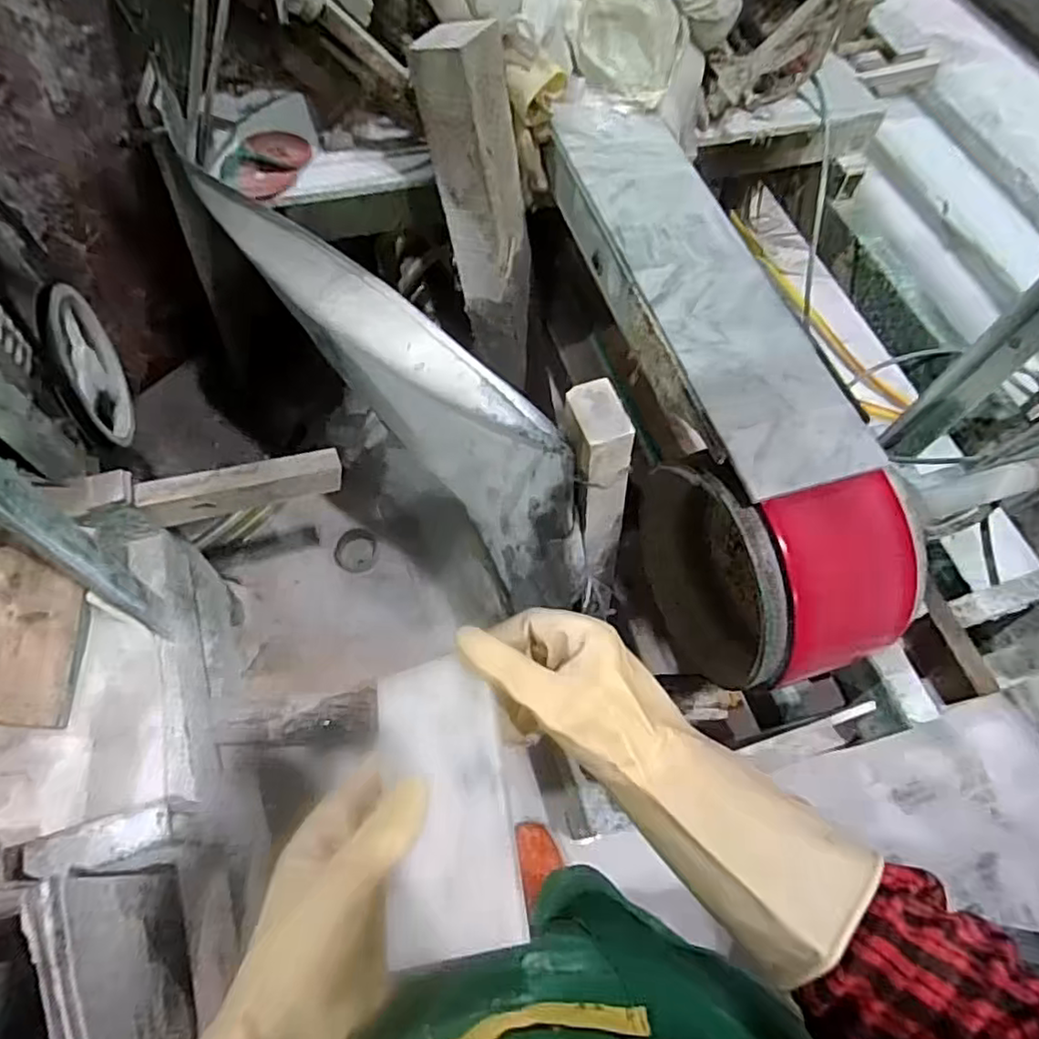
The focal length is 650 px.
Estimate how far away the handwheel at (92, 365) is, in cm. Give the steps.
Opposite edges: (52, 283), (126, 448)
Physical size ≈ 23.9 cm
Size in the image = √((126 - 52)² + (448 - 283)²) = 181 px
Depth = focal length × physical size / size in the image = 650 × 23.9 / 181 = 85.8 cm
